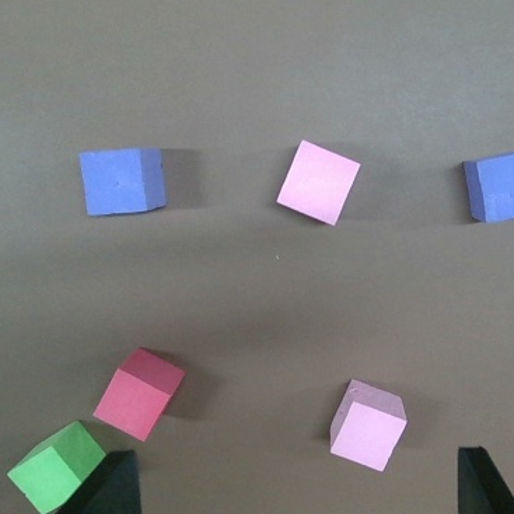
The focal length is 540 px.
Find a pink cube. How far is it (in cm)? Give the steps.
Position in the image: (143, 384)
Edge pixels: (120, 428), (158, 357)
Span in the image = √((158 − 120)² + (428 − 357)²) = 81 px
True span ≈ 8.1 cm
Depth = focal length × true span / span in the image = 540 × 8.1 / 81 = 54.0 cm
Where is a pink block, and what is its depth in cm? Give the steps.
Position in the image: (321, 177)
Edge pixels: (305, 213), (331, 152)
Span in the image = √((331 − 305)² + (213 − 152)²) = 66 px
True span ≈ 6.1 cm
Depth = focal length × true span / span in the image = 540 × 6.1 / 66 = 49.9 cm
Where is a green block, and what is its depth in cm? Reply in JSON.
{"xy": [59, 464], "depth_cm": 55.2}
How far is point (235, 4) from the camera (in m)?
0.532
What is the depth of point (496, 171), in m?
0.499
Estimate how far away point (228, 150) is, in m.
0.557
